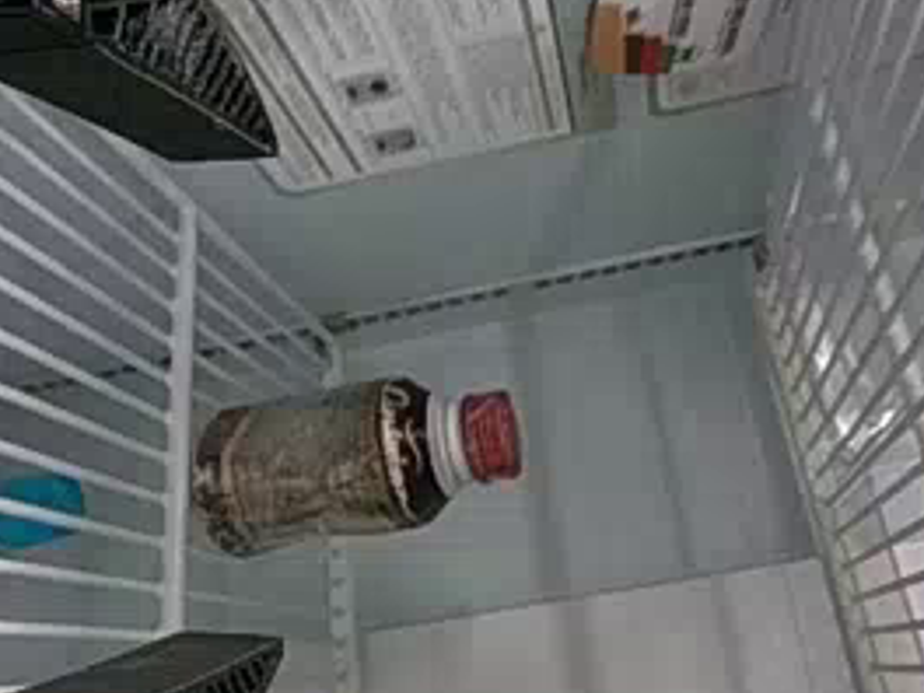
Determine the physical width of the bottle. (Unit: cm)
About 5.9cm, judging by the image.
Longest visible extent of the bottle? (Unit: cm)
It comes to about 12.9cm.
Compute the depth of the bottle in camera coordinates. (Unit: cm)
Maybe 29.2cm.
